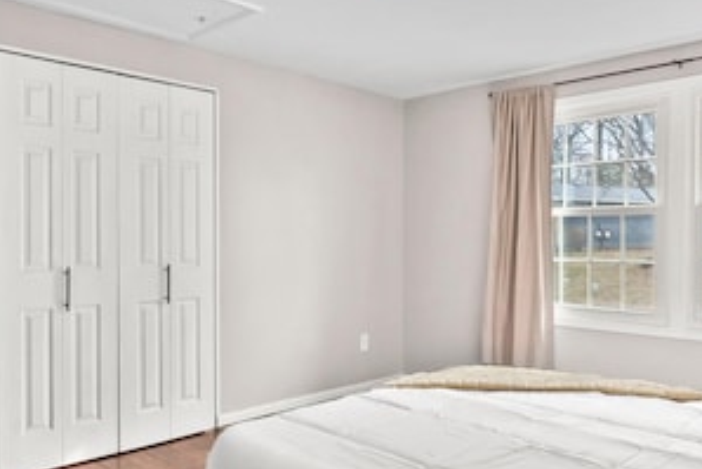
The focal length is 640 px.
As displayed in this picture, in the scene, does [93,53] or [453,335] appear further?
[453,335]

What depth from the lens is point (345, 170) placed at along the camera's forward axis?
4857 millimetres

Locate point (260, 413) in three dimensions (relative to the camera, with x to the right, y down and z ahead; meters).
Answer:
(-0.61, 1.19, 4.25)

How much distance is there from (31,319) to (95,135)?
3.35 ft

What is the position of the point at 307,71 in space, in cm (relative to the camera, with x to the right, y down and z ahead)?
(-31, -113, 450)

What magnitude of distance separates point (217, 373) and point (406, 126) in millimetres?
2558

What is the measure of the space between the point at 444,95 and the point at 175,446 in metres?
3.20

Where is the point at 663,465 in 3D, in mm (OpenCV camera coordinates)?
(798, 595, 1695)

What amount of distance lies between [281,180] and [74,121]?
1.48m

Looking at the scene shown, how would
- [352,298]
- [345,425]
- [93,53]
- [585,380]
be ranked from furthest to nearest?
1. [352,298]
2. [93,53]
3. [585,380]
4. [345,425]

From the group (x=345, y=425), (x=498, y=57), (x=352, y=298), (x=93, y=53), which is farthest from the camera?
(x=352, y=298)

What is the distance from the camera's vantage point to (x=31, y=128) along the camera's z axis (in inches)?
125

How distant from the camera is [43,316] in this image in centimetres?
323

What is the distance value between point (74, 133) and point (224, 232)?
112cm

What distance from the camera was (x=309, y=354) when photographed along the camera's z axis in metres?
4.61

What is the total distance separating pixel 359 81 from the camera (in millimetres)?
4753

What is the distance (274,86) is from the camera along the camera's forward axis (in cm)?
437

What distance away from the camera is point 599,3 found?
326cm

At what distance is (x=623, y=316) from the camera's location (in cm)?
416

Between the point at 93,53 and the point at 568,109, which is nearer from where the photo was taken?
the point at 93,53

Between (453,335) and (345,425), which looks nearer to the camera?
(345,425)

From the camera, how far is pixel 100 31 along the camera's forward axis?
344cm

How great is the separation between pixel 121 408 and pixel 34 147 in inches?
58.6
